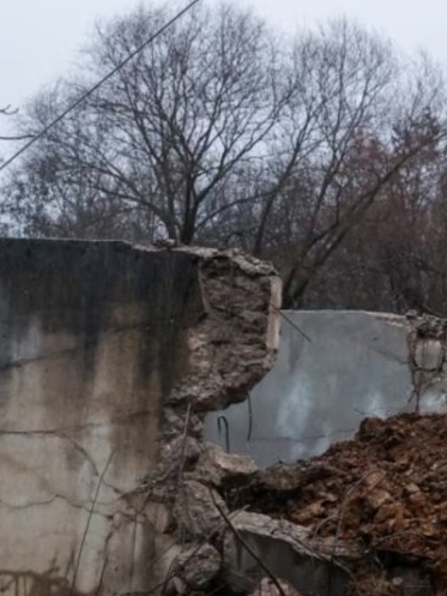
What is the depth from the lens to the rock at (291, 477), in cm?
679.7
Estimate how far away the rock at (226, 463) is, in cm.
664.1
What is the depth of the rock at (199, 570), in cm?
631.2
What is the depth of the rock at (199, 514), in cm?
646.5
